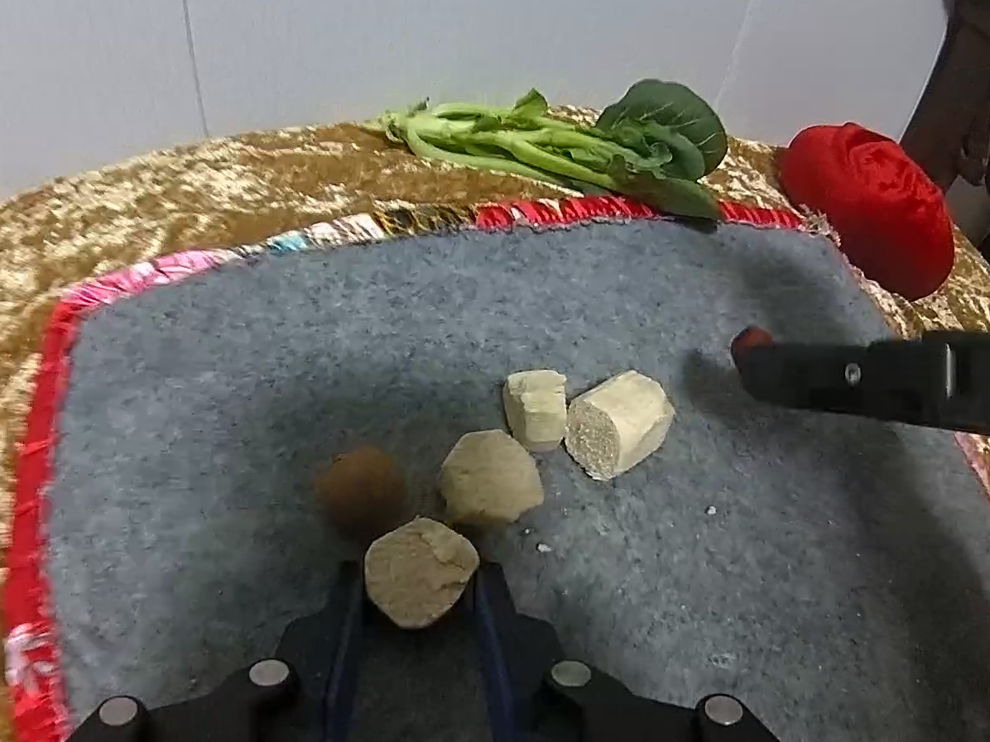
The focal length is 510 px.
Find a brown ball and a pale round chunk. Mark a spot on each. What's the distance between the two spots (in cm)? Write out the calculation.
Brown ball: pixel (363, 487), depth: about 12.1 cm
Pale round chunk: pixel (621, 420), depth: about 13.8 cm
Difference across the image: about 7.3 cm
Depth difference = 13.8 - 12.1 = 1.7 cm
Total distance = sqrt(difference across the image^2 + depth difference^2) = sqrt(7.3^2 + 1.7^2) = 7.5 cm
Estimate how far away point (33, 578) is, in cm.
10.8
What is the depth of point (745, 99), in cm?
28.8
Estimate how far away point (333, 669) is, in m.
0.081
